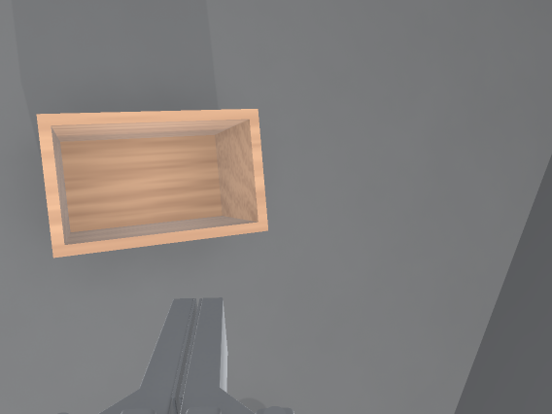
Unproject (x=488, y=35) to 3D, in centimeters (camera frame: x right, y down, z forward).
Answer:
(16.7, -13.5, 37.4)

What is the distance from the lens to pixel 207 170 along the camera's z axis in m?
0.29

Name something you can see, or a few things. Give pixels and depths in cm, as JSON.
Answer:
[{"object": "bin", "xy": [151, 178], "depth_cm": 28.2}]

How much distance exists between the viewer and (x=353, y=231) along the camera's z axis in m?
0.34

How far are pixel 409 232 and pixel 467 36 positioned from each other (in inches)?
6.25

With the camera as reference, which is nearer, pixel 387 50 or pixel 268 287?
pixel 268 287

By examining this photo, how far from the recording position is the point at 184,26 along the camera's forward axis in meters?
0.29

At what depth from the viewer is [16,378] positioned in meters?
0.26

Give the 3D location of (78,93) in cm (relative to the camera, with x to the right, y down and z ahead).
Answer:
(-11.0, -6.3, 27.0)

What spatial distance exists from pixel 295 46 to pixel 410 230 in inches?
6.10

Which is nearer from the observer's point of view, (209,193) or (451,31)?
(209,193)

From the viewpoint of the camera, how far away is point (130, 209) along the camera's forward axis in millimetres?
279

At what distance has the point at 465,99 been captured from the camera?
36.8cm

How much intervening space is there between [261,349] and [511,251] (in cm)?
22.4

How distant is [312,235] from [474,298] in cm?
15.3

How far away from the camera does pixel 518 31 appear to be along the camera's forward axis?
385 mm

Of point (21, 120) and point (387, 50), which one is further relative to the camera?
point (387, 50)

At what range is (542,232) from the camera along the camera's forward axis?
69.0 cm
